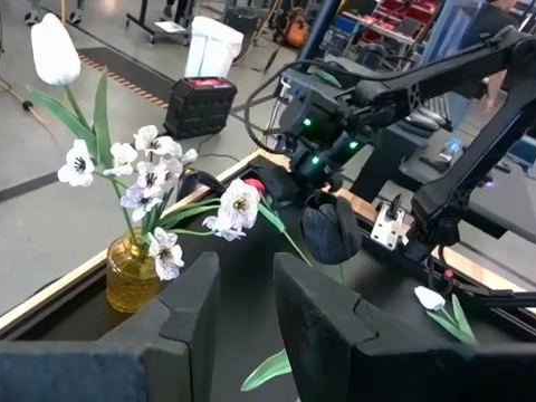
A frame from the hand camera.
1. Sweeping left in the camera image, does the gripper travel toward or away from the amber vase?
Toward.
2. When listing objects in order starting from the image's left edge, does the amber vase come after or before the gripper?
Before.
